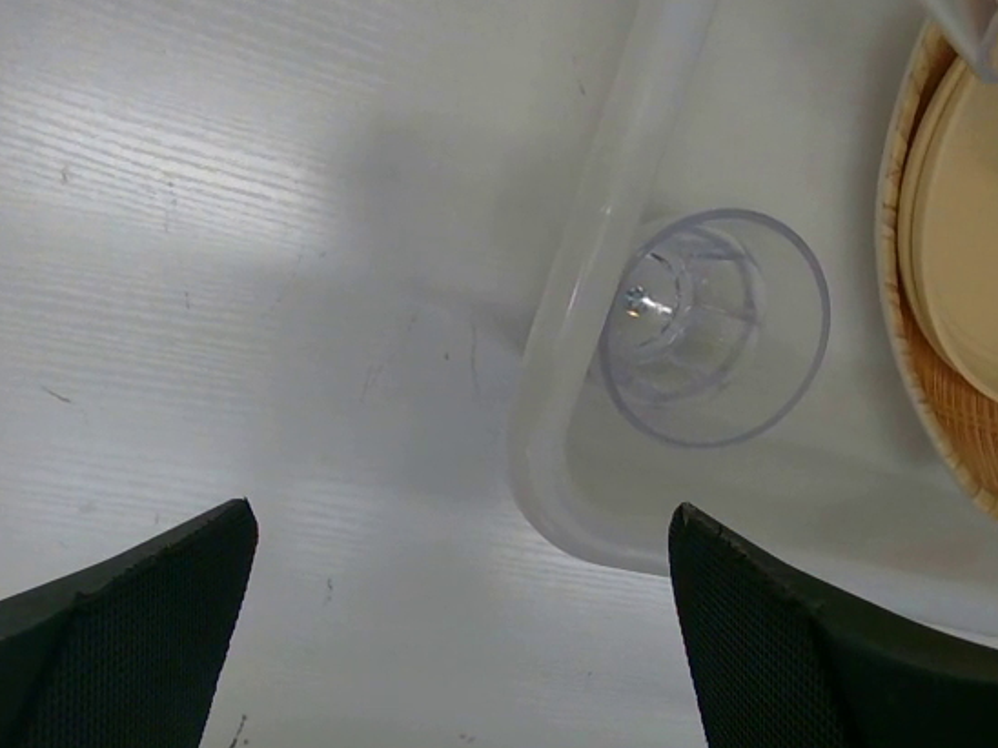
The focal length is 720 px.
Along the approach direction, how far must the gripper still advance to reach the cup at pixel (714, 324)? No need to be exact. ~17 cm
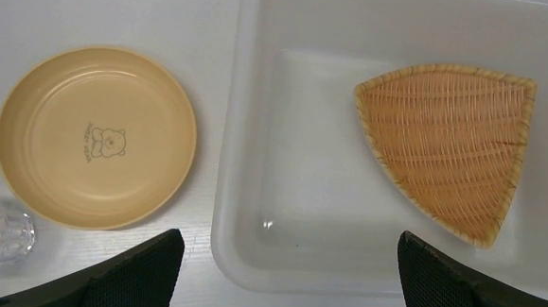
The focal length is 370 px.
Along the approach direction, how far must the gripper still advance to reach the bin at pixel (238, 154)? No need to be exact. ~14 cm
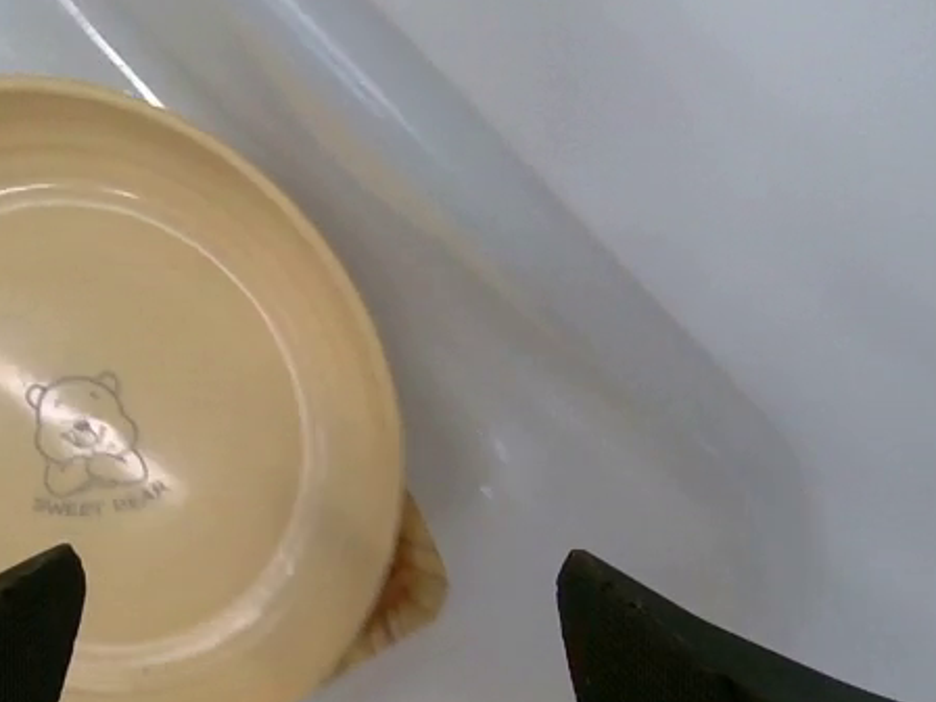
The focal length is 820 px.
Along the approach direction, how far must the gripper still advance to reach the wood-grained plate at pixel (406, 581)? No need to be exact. ~6 cm
